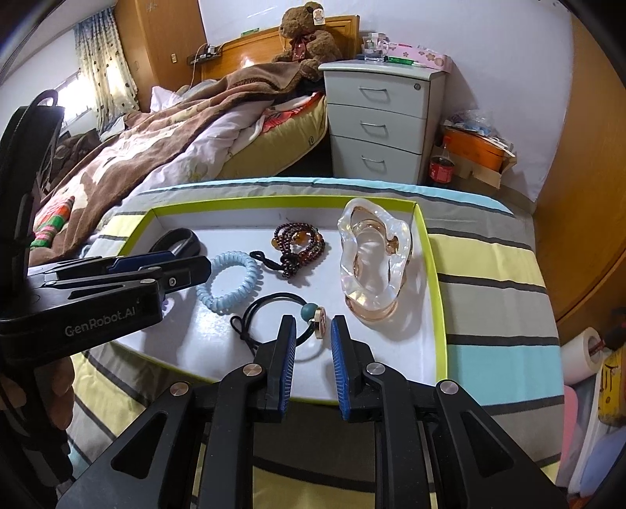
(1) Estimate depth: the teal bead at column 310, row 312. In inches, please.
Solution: 6.0in.
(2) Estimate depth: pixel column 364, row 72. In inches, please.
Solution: 23.7in.
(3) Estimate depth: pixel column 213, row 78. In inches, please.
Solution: 56.1in.
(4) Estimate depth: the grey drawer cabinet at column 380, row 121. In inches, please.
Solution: 28.4in.
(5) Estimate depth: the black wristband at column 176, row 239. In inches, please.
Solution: 8.9in.
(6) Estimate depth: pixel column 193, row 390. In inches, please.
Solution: 2.6in.
